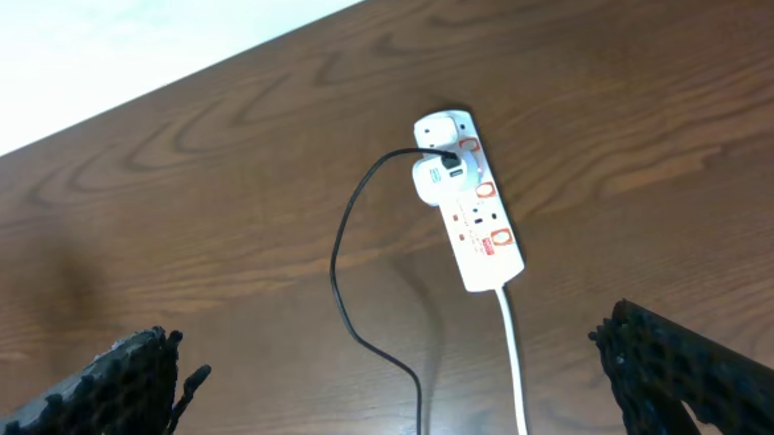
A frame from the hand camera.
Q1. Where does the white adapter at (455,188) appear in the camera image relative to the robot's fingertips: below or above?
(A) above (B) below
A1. A

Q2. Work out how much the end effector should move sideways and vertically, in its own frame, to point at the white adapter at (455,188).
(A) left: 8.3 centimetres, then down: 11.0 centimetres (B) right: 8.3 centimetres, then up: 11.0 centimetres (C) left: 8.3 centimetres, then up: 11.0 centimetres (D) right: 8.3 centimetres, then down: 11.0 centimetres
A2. D

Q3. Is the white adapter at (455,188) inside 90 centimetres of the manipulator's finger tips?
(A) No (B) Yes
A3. B

